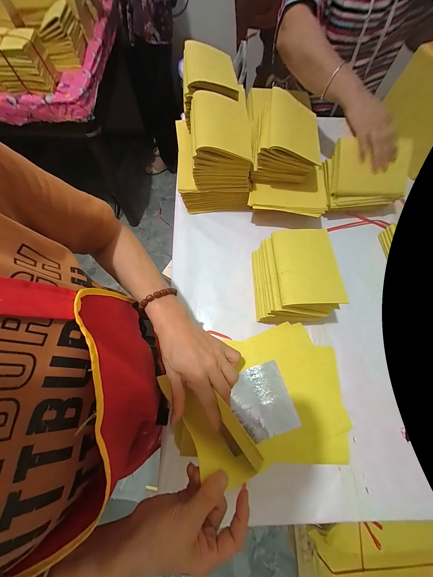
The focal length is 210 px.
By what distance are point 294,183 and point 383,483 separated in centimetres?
59.3

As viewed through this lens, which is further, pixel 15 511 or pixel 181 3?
pixel 181 3

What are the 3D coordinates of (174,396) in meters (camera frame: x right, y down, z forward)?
(-0.050, 0.128, 0.252)

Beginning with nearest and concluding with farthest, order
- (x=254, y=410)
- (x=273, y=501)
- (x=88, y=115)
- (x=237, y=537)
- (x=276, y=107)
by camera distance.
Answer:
1. (x=237, y=537)
2. (x=254, y=410)
3. (x=273, y=501)
4. (x=276, y=107)
5. (x=88, y=115)

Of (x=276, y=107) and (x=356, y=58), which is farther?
(x=356, y=58)

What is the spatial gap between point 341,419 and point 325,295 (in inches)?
7.00

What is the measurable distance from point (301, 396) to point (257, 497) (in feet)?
0.687

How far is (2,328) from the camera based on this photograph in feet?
0.434

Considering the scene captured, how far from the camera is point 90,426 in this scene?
168 mm

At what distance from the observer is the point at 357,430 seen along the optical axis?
379 mm

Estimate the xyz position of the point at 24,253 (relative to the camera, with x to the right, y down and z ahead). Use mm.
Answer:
(-145, -27, 160)

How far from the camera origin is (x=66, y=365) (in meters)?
0.158

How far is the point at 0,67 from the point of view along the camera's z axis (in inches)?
30.05

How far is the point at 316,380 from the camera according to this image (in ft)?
1.022

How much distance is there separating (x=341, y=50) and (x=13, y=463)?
1.089 metres

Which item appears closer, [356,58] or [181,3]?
[356,58]

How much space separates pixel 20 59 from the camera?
75.8 centimetres

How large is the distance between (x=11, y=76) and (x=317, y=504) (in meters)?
1.526

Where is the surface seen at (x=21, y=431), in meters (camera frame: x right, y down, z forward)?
(-0.121, 0.088, 0.131)

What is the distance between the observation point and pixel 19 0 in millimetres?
876

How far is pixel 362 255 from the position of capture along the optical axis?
566mm

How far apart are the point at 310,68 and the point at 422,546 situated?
1511 millimetres

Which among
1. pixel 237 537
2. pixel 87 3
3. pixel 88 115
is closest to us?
pixel 237 537
